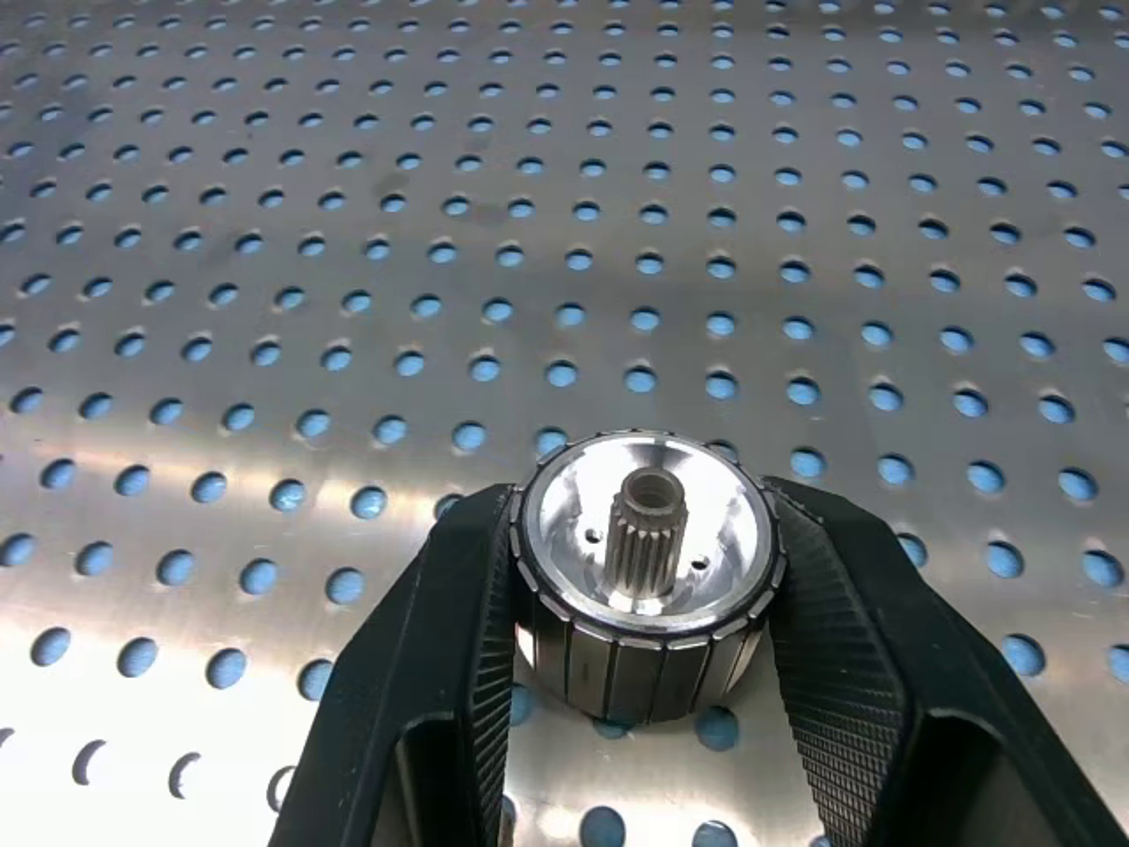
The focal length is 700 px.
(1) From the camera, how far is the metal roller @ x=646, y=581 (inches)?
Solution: 3.4 in
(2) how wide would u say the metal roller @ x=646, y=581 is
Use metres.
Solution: 0.033 m
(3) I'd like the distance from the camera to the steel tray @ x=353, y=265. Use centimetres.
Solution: 17.9 cm
